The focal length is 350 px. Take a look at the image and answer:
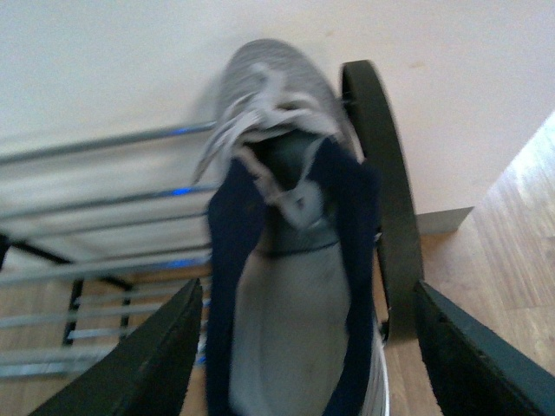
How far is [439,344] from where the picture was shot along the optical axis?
0.083 metres

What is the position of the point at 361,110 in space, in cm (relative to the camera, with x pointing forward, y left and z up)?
(18.4, -4.4, 5.4)

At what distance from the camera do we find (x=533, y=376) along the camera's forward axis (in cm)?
6.5

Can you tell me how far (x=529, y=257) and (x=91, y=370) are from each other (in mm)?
821

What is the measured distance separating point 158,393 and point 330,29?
0.255m

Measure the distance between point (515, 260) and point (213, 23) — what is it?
2.374 ft

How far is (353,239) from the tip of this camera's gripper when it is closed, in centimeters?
2.7

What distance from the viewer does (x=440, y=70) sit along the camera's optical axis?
0.998 feet

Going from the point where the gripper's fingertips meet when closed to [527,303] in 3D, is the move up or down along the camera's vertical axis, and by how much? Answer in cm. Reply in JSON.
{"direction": "down", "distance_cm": 15.1}

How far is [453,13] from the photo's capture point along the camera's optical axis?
0.834ft

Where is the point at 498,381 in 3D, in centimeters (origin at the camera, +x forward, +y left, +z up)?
(6.5, -4.2, -3.2)

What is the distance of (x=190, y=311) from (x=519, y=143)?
0.488 m

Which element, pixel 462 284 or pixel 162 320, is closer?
pixel 162 320

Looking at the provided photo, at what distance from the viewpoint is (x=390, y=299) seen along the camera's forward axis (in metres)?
0.163

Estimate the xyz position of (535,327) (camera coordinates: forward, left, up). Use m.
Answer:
(0.630, -0.475, -0.212)

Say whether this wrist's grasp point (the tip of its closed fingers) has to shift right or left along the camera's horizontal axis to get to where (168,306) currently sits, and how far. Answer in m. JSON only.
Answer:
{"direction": "left", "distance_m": 0.034}

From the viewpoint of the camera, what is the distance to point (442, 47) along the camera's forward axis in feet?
0.921

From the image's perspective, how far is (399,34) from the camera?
0.263 meters

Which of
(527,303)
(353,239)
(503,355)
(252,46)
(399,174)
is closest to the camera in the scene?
(503,355)

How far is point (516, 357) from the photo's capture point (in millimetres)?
69

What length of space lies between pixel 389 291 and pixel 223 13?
204 mm

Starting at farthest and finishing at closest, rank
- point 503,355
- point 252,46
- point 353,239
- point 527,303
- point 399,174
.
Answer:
point 527,303, point 252,46, point 399,174, point 353,239, point 503,355

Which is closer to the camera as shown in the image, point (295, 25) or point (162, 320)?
point (162, 320)

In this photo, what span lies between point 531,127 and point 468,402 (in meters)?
0.438

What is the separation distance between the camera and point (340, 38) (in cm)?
25.8

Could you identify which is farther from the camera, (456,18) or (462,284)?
(462,284)

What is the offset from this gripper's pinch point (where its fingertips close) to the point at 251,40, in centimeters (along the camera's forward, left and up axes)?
(14.8, 2.6, 14.7)
